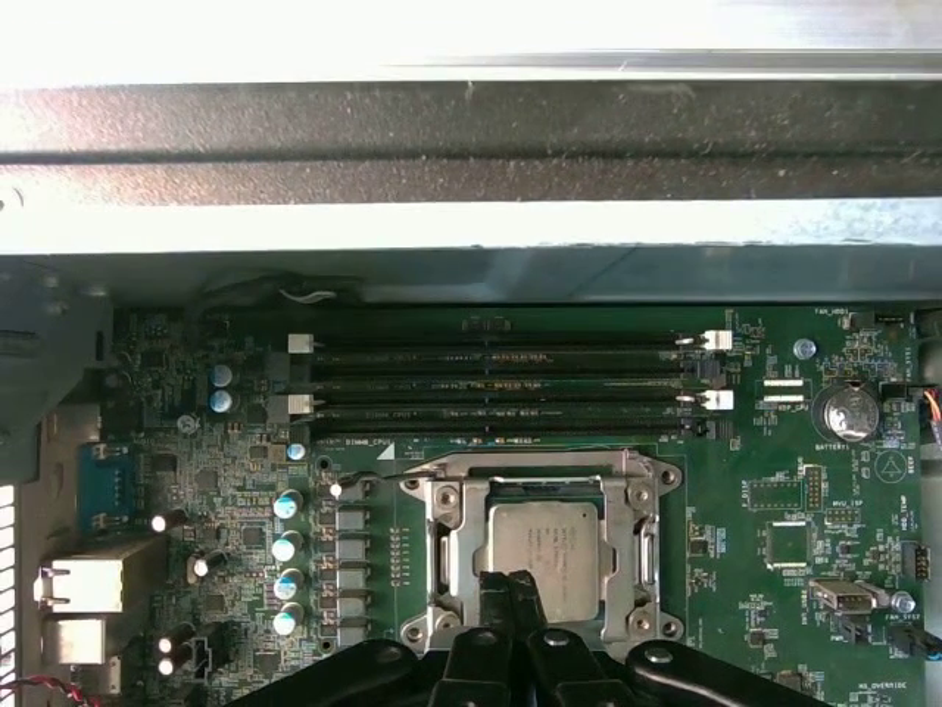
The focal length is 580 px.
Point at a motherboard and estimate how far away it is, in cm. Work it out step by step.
Location: (698, 472)
Opposite edges: (78, 503), (919, 505)
Span in pixels = √((919 - 78)² + (505 - 503)²) = 841 px
Real span ≈ 30.4 cm
Depth = focal length · real span / span in pixels = 580 · 30.4 / 841 = 21.0 cm
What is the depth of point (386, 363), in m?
0.21
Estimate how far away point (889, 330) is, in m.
0.22
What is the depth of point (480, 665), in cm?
9.9
